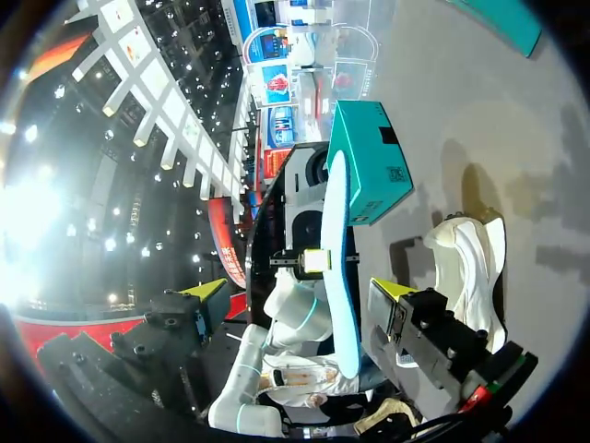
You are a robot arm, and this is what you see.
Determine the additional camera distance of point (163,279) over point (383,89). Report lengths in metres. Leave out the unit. 4.14
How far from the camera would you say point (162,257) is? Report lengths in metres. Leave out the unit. 4.74
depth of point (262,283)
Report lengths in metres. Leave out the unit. 2.65
